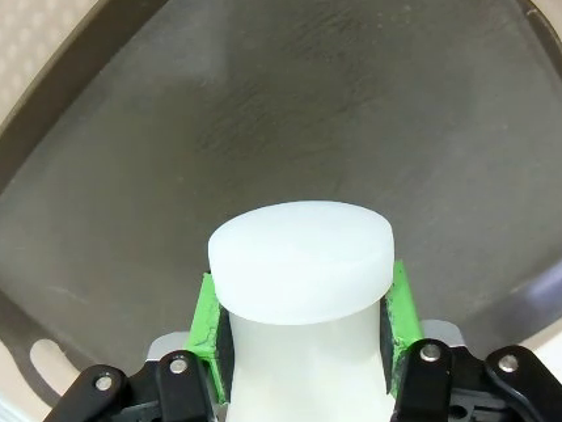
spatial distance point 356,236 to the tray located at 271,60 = 116 millimetres.
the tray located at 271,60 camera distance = 210 millimetres.
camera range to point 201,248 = 265 millimetres.
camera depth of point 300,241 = 125 millimetres.
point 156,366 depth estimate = 112 millimetres.
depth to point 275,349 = 122 millimetres.
